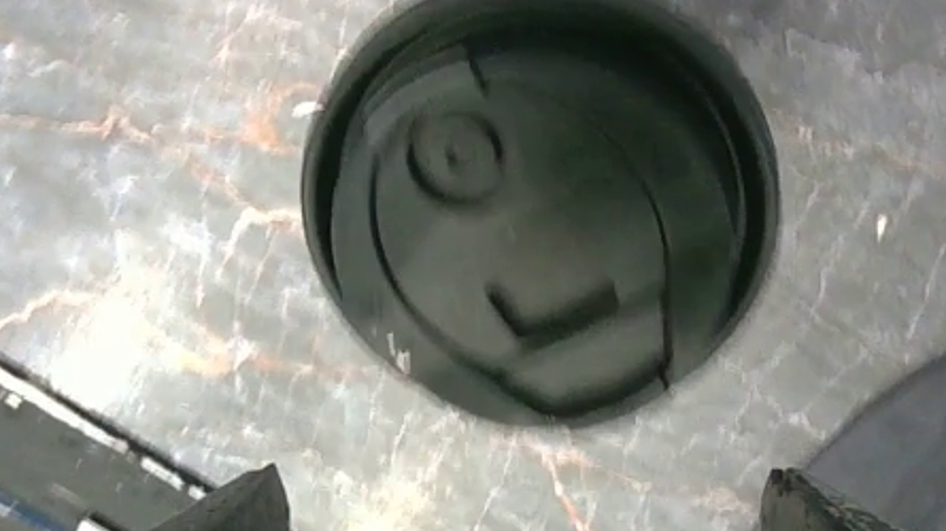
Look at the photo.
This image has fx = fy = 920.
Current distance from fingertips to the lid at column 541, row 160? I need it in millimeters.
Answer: 54 millimeters.
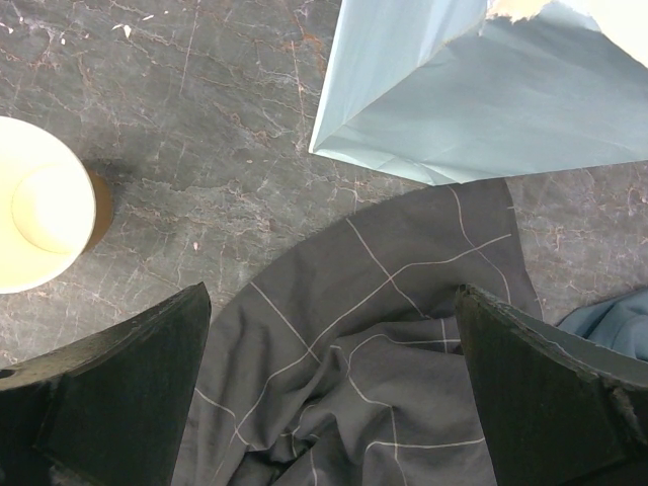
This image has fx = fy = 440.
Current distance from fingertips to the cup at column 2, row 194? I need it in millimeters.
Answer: 251 millimeters.
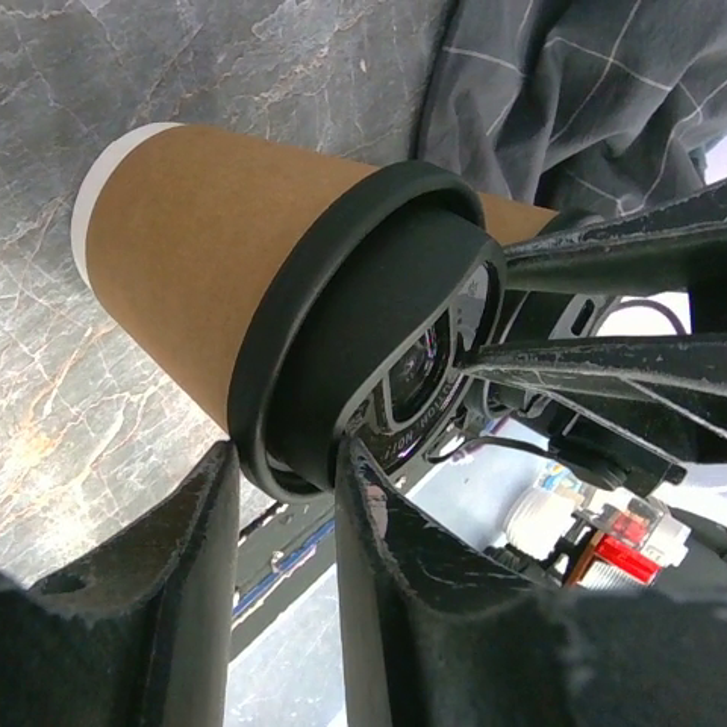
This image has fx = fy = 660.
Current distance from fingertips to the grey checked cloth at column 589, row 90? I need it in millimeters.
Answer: 275 millimeters.
